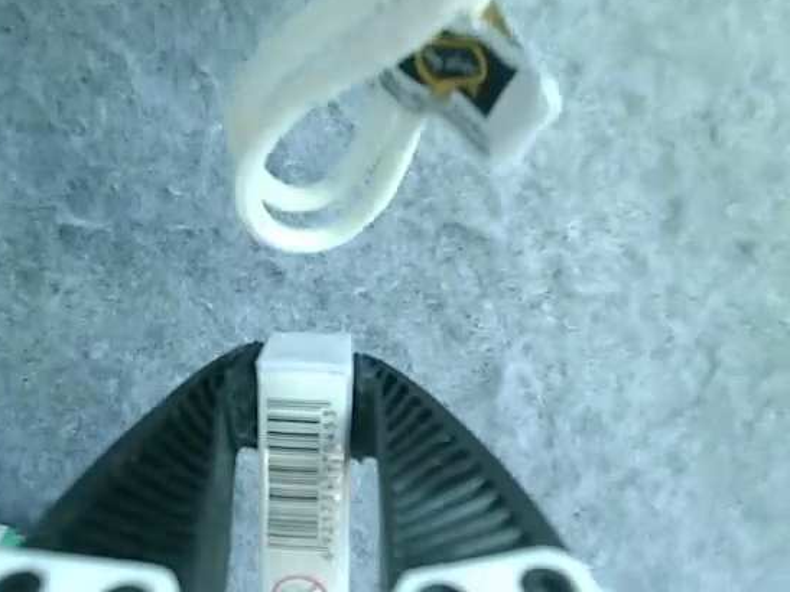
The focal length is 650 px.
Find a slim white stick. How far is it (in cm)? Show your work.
Pixel: (301, 462)
Opposite edges: (262, 462), (348, 462)
Size in the image = 348 - 262 = 86 px
Physical size ~ 1.5 cm
Depth = focal length * physical size / size in the image = 650 * 1.5 / 86 = 11.3 cm
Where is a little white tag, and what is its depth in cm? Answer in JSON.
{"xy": [472, 80], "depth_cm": 9.8}
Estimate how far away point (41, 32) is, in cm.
17.9
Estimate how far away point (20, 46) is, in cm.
17.8
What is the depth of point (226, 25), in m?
0.188
